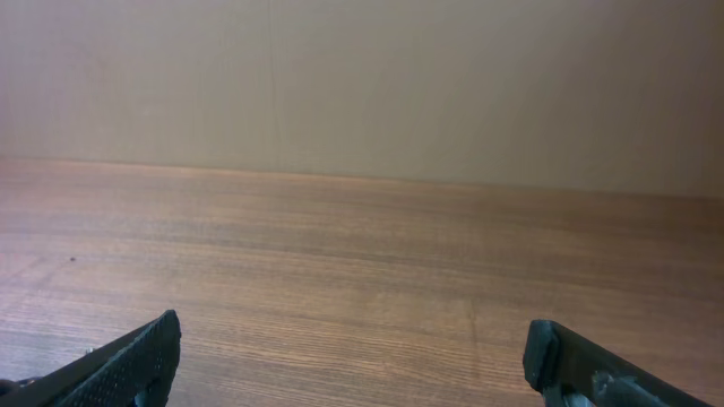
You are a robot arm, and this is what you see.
deeper object, the surface at (274, 267) vs the surface at (22, 97)	the surface at (22, 97)
the surface at (428, 387) depth estimate	28 centimeters
depth to the surface at (536, 201)	55 centimeters
estimated depth of the surface at (83, 27)	58 centimeters
the surface at (640, 159) observed depth	56 centimeters
